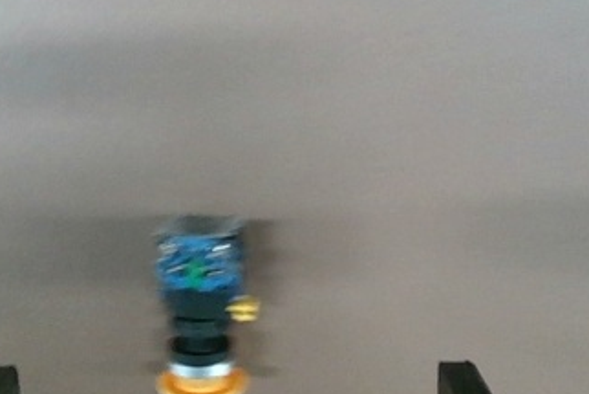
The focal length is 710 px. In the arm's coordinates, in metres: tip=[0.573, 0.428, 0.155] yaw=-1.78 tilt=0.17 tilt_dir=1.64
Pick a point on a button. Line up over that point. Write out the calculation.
Button: at (198, 316)
Going straight down, the gripper lands at: (306, 192)
Error right in the picture ≈ -0.043 m
Error up in the picture ≈ -0.048 m
Picture right, in the arm's axes = (cos(yaw), sin(yaw)) = (cos(-1.78), sin(-1.78)) = (-0.208, -0.978)
Picture up, in the arm's axes = (-sin(yaw), cos(yaw)) = (0.978, -0.208)
Move = error right · picture right + error up · picture up = -0.043 · (-0.208, -0.978) + (-0.048) · (0.978, -0.208) = (-0.038, 0.052) m
Target = tip + move = (0.573, 0.428) + (-0.038, 0.052) = (0.535, 0.480) m
Length of the move = √((-0.038)² + 0.052²) = 0.064 m
Already lined up (within 0.02 m)? 0.064 ≥ 0.02, so no
